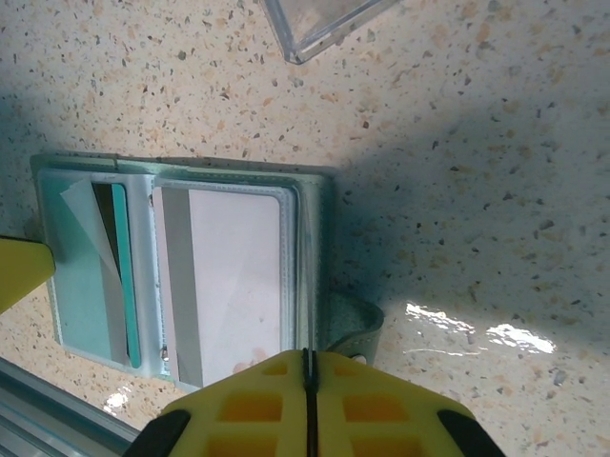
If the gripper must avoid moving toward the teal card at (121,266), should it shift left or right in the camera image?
right
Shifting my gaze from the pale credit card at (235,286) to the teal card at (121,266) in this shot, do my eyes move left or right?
left
